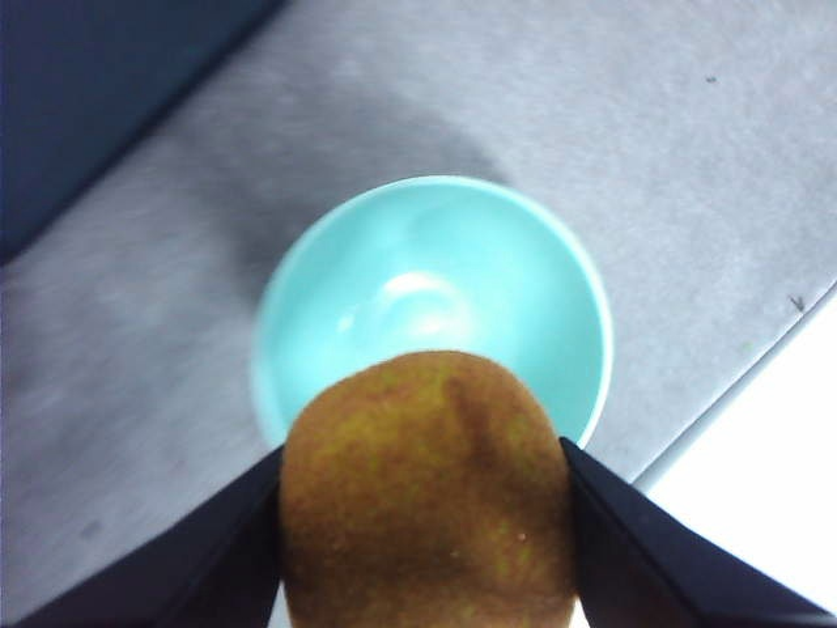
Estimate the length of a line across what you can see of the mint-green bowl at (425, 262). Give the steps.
Physical size ≈ 12.1 cm
Opposite edges: (259, 311), (608, 310)
Size in pixels = √((608 - 259)² + (311 - 310)²) = 349 px
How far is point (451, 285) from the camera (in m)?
0.250
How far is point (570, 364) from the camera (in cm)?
22.0
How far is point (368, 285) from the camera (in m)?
0.242
